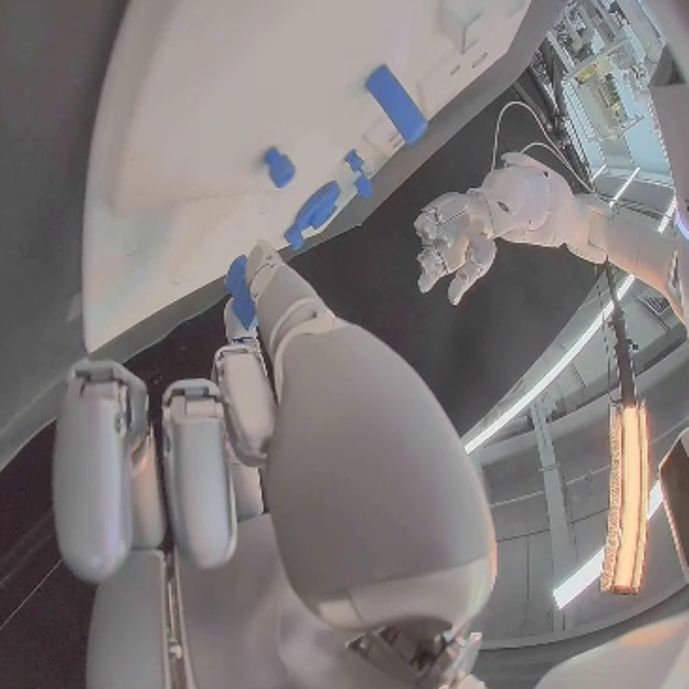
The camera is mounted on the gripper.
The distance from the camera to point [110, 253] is 0.083 meters.
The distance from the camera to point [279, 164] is 0.108 meters.
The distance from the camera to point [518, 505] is 2.133 meters.
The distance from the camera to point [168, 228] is 0.109 meters.
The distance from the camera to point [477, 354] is 1.152 meters.
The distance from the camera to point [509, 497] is 2.197 meters.
